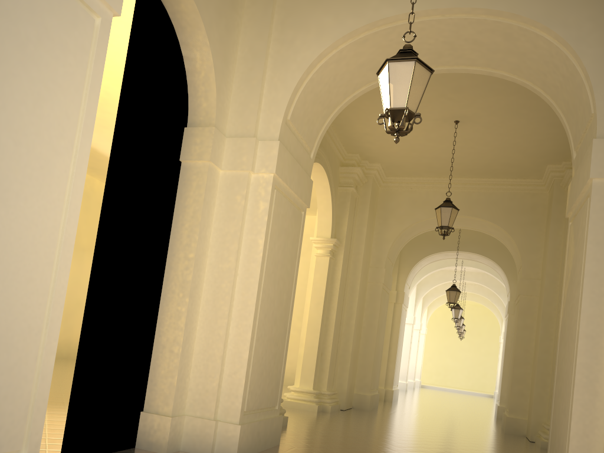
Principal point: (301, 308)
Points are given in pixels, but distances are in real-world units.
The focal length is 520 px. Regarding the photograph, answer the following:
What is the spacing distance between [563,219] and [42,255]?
12193 millimetres

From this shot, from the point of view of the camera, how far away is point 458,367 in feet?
128

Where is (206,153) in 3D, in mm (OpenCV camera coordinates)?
(-1180, -1919, 6359)

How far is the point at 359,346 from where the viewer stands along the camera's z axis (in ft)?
47.6

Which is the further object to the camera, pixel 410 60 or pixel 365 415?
pixel 365 415

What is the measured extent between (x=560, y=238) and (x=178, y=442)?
1032cm

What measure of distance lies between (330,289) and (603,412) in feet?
27.9

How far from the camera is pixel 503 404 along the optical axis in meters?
17.4

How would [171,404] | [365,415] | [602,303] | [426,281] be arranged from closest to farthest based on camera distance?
[602,303] → [171,404] → [365,415] → [426,281]

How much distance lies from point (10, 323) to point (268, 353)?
4151 mm

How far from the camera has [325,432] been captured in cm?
932

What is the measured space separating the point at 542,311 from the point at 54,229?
38.0 ft

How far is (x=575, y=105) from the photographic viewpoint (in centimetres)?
617

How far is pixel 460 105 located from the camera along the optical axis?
10.2m

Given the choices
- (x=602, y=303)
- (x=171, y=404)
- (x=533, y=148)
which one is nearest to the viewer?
(x=602, y=303)

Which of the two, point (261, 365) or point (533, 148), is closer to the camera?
point (261, 365)

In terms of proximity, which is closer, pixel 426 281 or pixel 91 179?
pixel 91 179

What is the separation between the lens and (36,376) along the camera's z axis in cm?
333

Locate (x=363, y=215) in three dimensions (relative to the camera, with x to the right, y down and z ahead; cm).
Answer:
(165, -252, 1394)

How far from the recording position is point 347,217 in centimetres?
1325

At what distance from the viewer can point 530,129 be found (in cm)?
1079

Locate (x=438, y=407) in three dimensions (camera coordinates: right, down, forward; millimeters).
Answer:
(4932, 3574, 18656)

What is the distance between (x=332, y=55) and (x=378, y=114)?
4558mm
